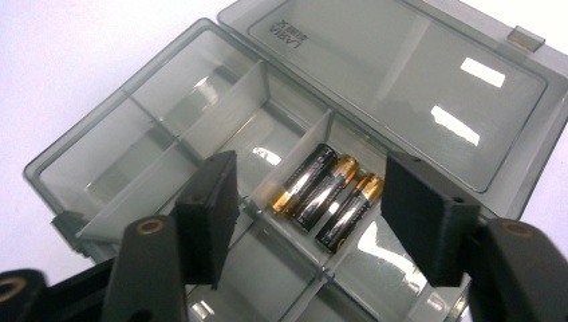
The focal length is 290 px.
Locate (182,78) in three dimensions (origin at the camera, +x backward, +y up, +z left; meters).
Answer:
(-0.191, 0.055, 0.066)

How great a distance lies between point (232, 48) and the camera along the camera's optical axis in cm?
18.6

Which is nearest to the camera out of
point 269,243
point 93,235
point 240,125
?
point 93,235

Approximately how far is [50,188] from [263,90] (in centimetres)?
12.6

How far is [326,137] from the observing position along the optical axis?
0.17m

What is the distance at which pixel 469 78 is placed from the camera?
0.19m

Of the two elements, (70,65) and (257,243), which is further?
(70,65)

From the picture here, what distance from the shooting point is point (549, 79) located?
0.18 m

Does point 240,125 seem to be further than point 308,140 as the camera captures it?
Yes

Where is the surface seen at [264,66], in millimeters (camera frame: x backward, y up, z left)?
(-165, 54, 10)

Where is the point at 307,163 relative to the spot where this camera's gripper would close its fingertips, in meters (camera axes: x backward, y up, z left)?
(-0.054, 0.008, -0.005)

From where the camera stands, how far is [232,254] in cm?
16.5

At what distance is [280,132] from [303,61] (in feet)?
0.17

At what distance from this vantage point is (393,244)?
16.1cm

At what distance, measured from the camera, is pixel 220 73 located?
0.679 ft

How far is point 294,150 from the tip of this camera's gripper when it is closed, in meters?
0.03

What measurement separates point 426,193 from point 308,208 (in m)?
0.09

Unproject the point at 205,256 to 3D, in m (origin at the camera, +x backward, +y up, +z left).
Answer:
(-0.072, -0.024, 0.019)

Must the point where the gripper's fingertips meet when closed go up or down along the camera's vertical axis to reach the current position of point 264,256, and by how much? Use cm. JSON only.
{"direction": "down", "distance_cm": 4.5}

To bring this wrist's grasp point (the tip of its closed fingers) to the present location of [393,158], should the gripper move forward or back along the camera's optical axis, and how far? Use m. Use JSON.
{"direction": "back", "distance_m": 0.017}

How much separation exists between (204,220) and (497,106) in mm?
196

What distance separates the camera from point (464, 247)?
0.07 m

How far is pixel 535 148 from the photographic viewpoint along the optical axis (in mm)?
169

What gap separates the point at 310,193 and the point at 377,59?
106 mm

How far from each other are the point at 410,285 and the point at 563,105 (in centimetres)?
14.8

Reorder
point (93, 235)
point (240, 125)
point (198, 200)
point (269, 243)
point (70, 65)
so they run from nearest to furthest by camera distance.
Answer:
1. point (198, 200)
2. point (93, 235)
3. point (269, 243)
4. point (240, 125)
5. point (70, 65)

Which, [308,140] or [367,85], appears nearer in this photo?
[308,140]
